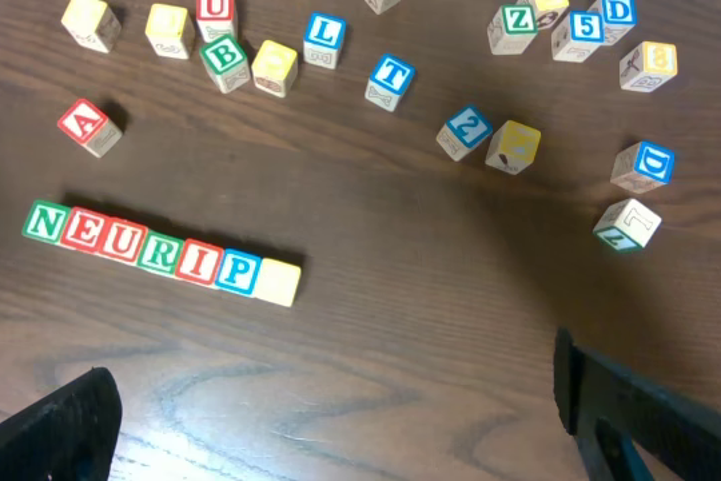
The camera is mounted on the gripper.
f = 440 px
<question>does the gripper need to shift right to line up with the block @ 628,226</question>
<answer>yep</answer>
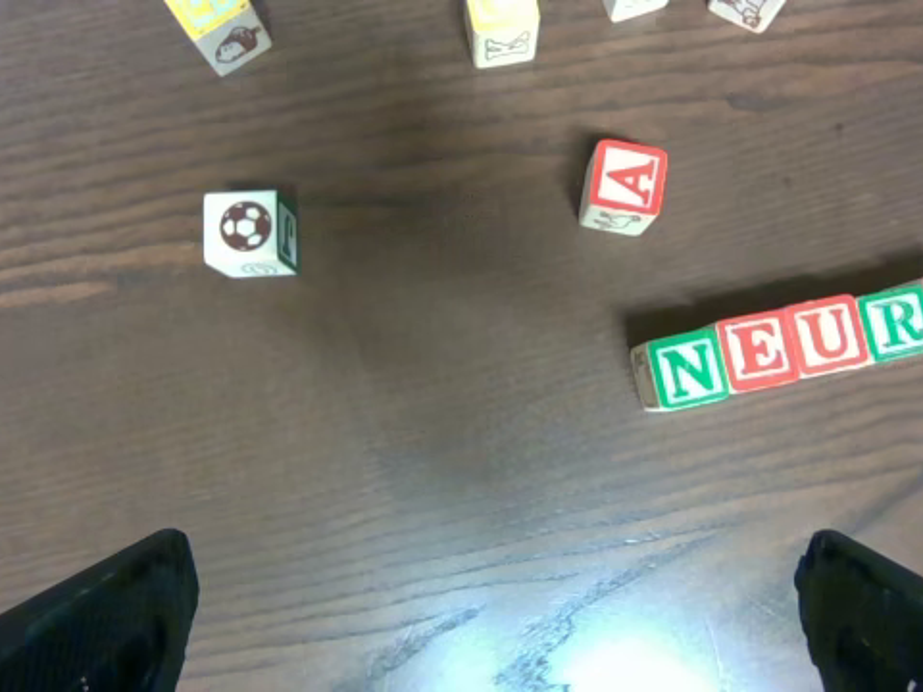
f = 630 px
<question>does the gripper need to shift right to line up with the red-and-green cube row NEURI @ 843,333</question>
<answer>yep</answer>
